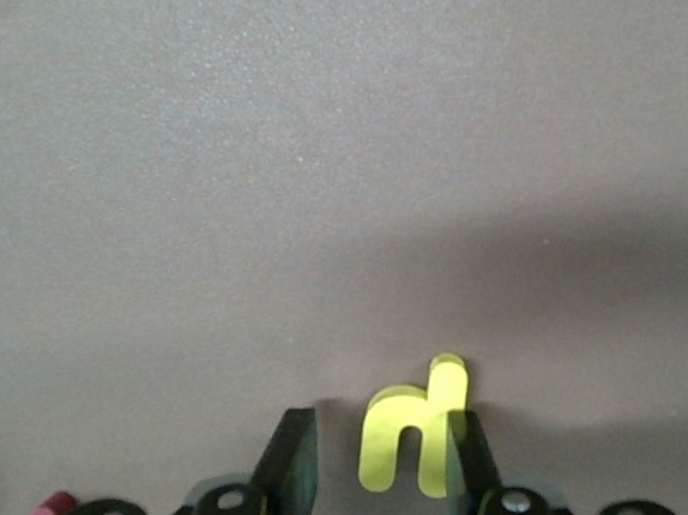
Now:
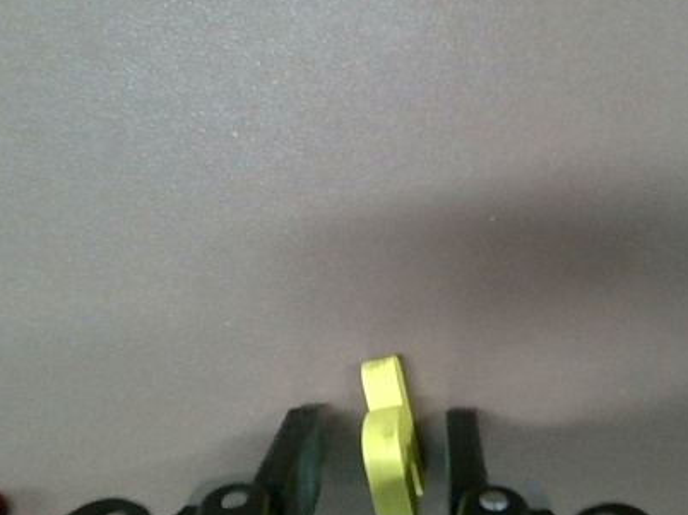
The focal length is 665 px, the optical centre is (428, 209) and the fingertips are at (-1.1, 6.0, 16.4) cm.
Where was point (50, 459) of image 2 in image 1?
[121, 466]
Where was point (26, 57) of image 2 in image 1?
[107, 87]
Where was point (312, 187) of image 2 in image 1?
[372, 210]
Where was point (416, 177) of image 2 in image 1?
[472, 200]
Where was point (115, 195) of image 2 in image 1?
[187, 217]
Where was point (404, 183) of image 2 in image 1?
[461, 207]
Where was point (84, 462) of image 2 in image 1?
[154, 469]
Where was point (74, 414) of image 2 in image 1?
[145, 424]
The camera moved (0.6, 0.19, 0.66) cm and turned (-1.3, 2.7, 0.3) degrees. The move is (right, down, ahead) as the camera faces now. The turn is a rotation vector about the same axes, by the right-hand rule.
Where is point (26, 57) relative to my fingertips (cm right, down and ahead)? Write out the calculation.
Match in image 1: (107, 87)
Lens distortion: small
Without the rotation = (107, 87) rotated by (1.3, -2.7, -0.3) degrees = (65, 70)
Disparity in x = 65 - 26 = 39 px
Pixels from centre = 65 - 428 = -363 px
Depth = (focal length * move right - pixels from centre * move ahead) / disparity = (665 * 0.6 - (-363) * 0.66) / 39 = (399 - (-239.58)) / 39 = 638.58 / 39 = 16.4 cm
Right of the camera = (x - centre x) * depth / focal length = (26 - 428) * 16.4 / 665 = -9.9 cm
Down from the camera = (y - centre y) * depth / focal length = (57 - 209) * 16.4 / 665 = -3.7 cm
From the fingertips = (right, down, depth) - fingertips = (-9.9, -3.7, 16.4) - (-1.1, 6.0, 16.4) = (-8.8, -9.7, 0.0) cm
Between the fingers? no
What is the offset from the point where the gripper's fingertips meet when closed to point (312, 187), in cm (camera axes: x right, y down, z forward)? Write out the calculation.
Match in image 1: (372, 210)
Lens distortion: small
Without the rotation = (372, 210) rotated by (1.3, -2.7, -0.3) degrees = (340, 195)
Disparity in x = 340 - 312 = 28 px
Pixels from centre = 340 - 428 = -88 px
Depth = (focal length * move right - pixels from centre * move ahead) / disparity = (665 * 0.6 - (-88) * 0.66) / 28 = (399 - (-58.08)) / 28 = 457.08 / 28 = 16.3 cm
Right of the camera = (x - centre x) * depth / focal length = (312 - 428) * 16.3 / 665 = -2.8 cm
Down from the camera = (y - centre y) * depth / focal length = (187 - 209) * 16.3 / 665 = -0.5 cm
From the fingertips = (right, down, depth) - fingertips = (-2.8, -0.5, 16.3) - (-1.1, 6.0, 16.4) = (-1.7, -6.5, -0.1) cm
Between the fingers? no
